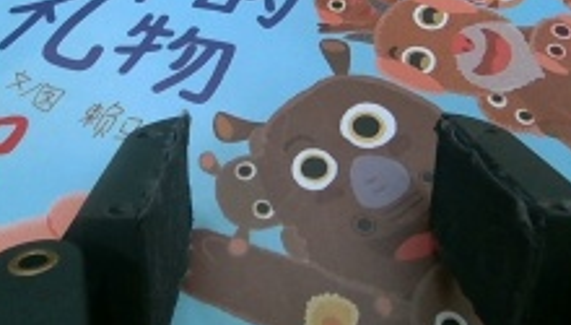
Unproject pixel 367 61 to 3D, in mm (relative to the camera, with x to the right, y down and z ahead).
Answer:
(19, -24, 132)

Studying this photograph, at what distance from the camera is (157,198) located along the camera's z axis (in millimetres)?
71

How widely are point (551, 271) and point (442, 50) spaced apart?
78 millimetres

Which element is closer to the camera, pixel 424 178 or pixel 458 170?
pixel 458 170

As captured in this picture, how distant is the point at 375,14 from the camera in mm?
140

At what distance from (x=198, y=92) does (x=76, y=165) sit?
3.1 centimetres

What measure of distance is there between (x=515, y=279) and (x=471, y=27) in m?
0.085

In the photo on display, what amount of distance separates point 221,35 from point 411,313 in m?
0.077

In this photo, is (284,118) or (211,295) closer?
(211,295)

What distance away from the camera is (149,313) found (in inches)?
2.75

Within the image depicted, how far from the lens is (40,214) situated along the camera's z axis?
112 millimetres

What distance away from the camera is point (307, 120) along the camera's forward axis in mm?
124

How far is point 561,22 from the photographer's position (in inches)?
5.46

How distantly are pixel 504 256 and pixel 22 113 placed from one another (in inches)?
4.11

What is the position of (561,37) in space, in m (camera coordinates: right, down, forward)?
(0.066, -0.030, 0.136)

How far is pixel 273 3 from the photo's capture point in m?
0.142

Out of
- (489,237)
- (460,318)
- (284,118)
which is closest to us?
(489,237)

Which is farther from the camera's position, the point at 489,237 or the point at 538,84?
the point at 538,84

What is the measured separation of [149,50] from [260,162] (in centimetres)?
4.2

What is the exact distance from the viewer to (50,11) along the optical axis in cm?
14.2

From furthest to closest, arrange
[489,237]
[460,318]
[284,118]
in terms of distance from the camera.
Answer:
[284,118] → [460,318] → [489,237]

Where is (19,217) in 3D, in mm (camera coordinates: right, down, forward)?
(-53, 11, 112)

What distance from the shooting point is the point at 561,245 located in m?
0.066
